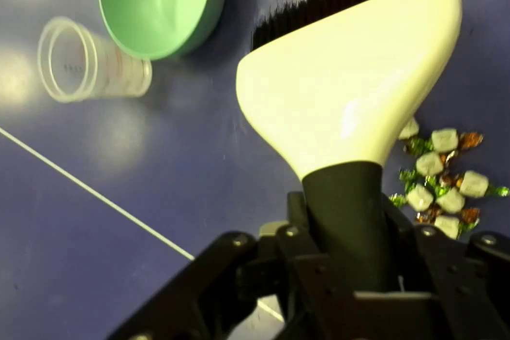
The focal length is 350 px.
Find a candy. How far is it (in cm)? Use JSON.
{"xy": [451, 199], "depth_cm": 34.8}
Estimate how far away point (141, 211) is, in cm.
53.8
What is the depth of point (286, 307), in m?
0.116
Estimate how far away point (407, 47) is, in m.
0.135
